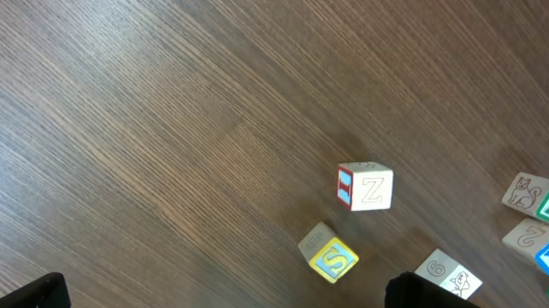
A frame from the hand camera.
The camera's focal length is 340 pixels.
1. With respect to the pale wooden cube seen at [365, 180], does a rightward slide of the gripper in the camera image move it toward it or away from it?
toward it
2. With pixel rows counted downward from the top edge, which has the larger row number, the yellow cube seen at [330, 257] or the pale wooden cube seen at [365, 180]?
the yellow cube
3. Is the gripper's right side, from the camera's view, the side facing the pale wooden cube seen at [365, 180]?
yes
